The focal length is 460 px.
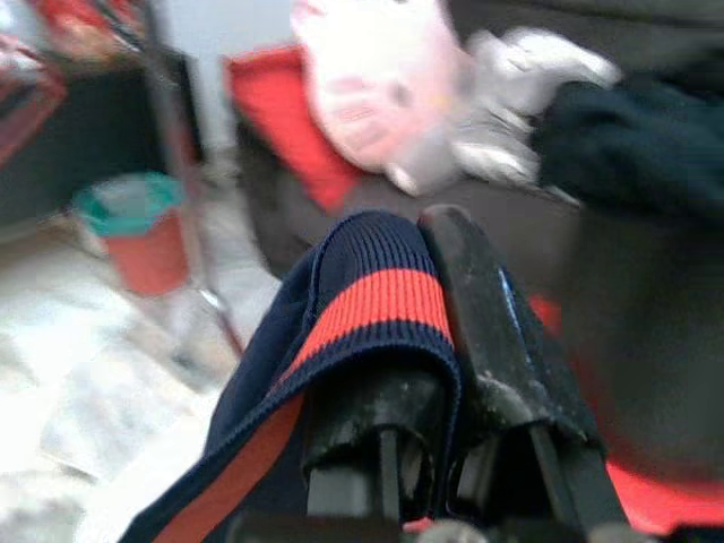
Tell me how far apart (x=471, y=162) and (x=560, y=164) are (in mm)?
543

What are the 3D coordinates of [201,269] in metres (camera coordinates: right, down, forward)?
(-0.270, 0.005, 0.771)

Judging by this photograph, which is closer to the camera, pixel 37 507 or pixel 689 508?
pixel 689 508

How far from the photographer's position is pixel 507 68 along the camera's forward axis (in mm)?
931

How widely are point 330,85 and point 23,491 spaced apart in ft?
3.095

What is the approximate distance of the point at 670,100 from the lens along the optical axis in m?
0.332

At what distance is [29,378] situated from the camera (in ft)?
3.428

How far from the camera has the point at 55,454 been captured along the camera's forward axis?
903mm

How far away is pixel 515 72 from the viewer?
0.894m

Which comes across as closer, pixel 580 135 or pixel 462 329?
pixel 462 329

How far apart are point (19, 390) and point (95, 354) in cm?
15.9

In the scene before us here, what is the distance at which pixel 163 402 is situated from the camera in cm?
100.3

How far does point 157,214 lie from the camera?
1133 millimetres

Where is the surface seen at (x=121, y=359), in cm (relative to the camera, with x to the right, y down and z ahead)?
(-57.9, 22.3, 109.7)

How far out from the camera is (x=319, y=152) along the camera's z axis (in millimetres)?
935

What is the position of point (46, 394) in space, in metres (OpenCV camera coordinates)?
(-0.701, 0.283, 1.013)

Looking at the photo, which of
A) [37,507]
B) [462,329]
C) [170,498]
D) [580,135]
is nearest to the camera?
[462,329]

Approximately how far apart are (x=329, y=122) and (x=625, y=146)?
641mm

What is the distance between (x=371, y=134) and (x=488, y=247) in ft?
2.712

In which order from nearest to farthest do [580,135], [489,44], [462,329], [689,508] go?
[462,329] → [580,135] → [689,508] → [489,44]

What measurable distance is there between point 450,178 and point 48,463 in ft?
3.169

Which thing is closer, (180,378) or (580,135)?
(580,135)

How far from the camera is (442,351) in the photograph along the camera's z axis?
5.8 centimetres
